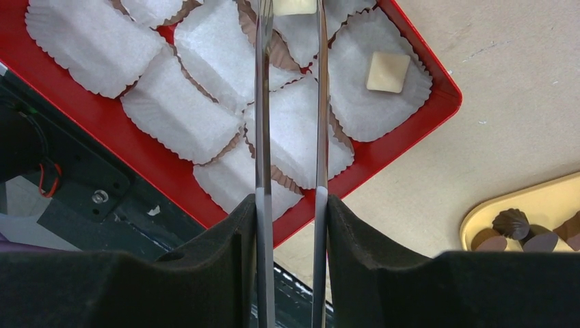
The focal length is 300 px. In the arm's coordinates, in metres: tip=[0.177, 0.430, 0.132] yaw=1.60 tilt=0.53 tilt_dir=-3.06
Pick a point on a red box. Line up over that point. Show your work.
Red box: at (93, 111)
Where the gripper would land: (297, 139)
Error right in the picture ≈ -0.150 m
Error up in the picture ≈ 0.030 m
Picture right, in the arm's axes = (cos(yaw), sin(yaw)) = (cos(1.60), sin(1.60)) = (-0.029, 1.000)
Picture up, in the arm's axes = (-sin(yaw), cos(yaw)) = (-1.000, -0.029)
Move = error right · picture right + error up · picture up = -0.150 · (-0.029, 1.000) + 0.030 · (-1.000, -0.029) = (-0.026, -0.151) m
Target = tip + move = (0.177, 0.430) + (-0.026, -0.151) = (0.151, 0.279) m
Length of the move = √((-0.026)² + (-0.151)²) = 0.153 m
Lined up before the move (within 0.02 m)? 0.153 ≥ 0.02, so no
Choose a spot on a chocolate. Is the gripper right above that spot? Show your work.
Chocolate: at (510, 222)
Where the gripper would land: (297, 139)
Error right in the picture ≈ 0.198 m
Error up in the picture ≈ -0.075 m
Picture right, in the arm's axes = (cos(yaw), sin(yaw)) = (cos(1.60), sin(1.60)) = (-0.029, 1.000)
Picture up, in the arm's axes = (-sin(yaw), cos(yaw)) = (-1.000, -0.029)
Move = error right · picture right + error up · picture up = 0.198 · (-0.029, 1.000) + (-0.075) · (-1.000, -0.029) = (0.069, 0.200) m
Target = tip + move = (0.177, 0.430) + (0.069, 0.200) = (0.246, 0.630) m
Length of the move = √(0.069² + 0.200²) = 0.212 m
Lined up (within 0.02 m)? 0.212 ≥ 0.02, so no
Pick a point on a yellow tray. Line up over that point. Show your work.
Yellow tray: at (548, 201)
Where the gripper would land: (297, 139)
Error right in the picture ≈ 0.235 m
Error up in the picture ≈ -0.058 m
Picture right, in the arm's axes = (cos(yaw), sin(yaw)) = (cos(1.60), sin(1.60)) = (-0.029, 1.000)
Picture up, in the arm's axes = (-sin(yaw), cos(yaw)) = (-1.000, -0.029)
Move = error right · picture right + error up · picture up = 0.235 · (-0.029, 1.000) + (-0.058) · (-1.000, -0.029) = (0.051, 0.237) m
Target = tip + move = (0.177, 0.430) + (0.051, 0.237) = (0.228, 0.667) m
Length of the move = √(0.051² + 0.237²) = 0.242 m
Lined up before the move (within 0.02 m)? 0.242 ≥ 0.02, so no
